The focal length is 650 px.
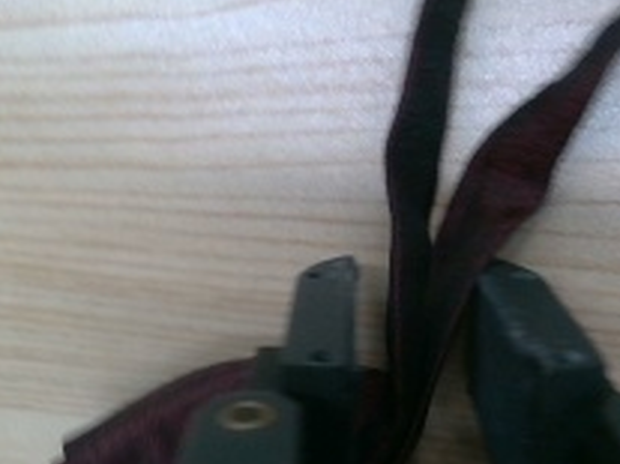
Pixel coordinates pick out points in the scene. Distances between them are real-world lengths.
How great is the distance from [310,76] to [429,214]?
1.35 inches

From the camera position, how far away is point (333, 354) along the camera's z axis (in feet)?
0.237

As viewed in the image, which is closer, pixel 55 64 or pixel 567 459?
pixel 567 459

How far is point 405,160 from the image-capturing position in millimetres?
108

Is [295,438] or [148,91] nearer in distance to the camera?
[295,438]

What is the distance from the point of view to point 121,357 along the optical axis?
0.124 m

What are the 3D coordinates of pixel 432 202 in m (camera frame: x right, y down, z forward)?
(0.018, -0.004, 0.095)

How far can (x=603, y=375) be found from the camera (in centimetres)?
6.8

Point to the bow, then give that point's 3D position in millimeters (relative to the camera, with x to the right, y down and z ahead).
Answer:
(151, 441), at (-24, 32, 100)

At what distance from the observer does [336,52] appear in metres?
0.112

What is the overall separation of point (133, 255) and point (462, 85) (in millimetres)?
66

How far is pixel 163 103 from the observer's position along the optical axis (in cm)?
11.9

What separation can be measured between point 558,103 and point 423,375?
49mm

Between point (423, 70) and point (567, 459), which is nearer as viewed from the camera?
point (567, 459)

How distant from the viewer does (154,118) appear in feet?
0.393

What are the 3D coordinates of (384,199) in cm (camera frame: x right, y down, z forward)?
(1.3, -0.5, 10.8)

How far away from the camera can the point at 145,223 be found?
4.77 inches

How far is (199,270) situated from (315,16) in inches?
1.91
